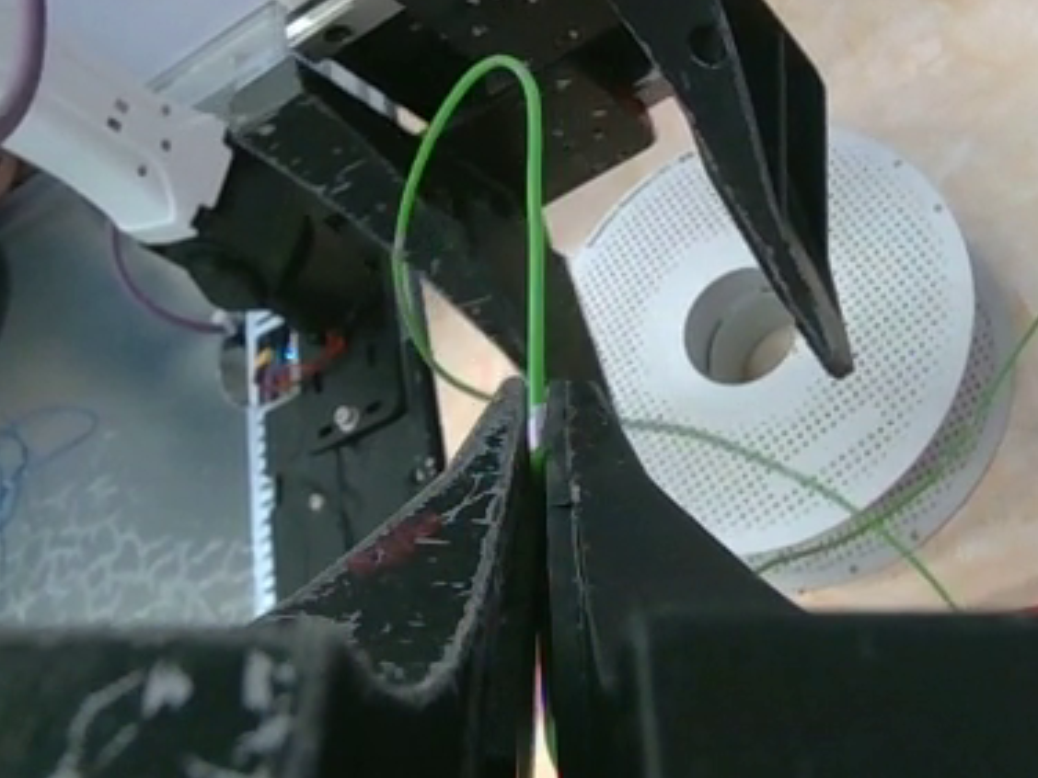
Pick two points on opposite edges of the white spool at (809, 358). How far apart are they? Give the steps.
Real size ≈ 20.2 cm
Edges: (685, 157), (921, 539)
Size in pixels = sqrt((921 - 685)^2 + (539 - 157)^2) = 449 px
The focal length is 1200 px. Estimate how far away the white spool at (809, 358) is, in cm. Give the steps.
Distance from the camera = focal length * real size / size in pixels = 1200 * 20.2 / 449 = 54.0 cm
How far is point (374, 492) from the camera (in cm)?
66.4
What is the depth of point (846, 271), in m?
0.502
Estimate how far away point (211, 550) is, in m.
0.708
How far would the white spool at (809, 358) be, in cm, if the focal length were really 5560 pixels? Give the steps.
Distance from the camera = focal length * real size / size in pixels = 5560 * 20.2 / 449 = 250.1 cm
